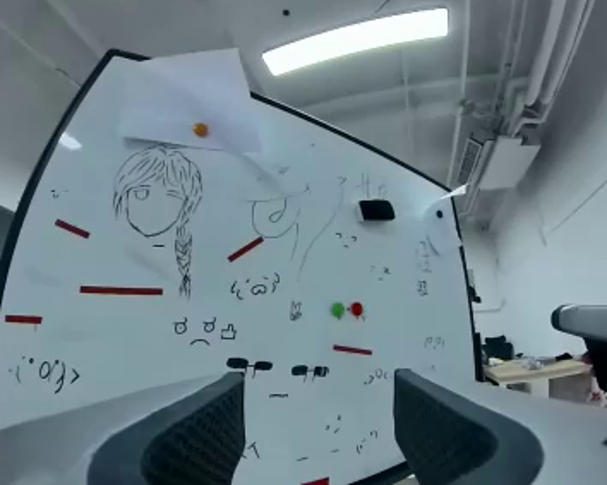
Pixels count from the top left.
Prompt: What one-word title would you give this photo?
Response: Doodles

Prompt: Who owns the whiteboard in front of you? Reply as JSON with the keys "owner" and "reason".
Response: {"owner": null, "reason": "The photo doesn't show who owns the whiteboard."}

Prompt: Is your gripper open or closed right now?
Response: It's open.

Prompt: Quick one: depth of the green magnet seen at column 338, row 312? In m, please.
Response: approx. 0.53m

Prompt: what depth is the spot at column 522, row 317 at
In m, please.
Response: approx. 2.97m

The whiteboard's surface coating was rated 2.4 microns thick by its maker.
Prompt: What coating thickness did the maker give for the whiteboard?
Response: The maker rated the whiteboard's coating at 2.4 microns thick.

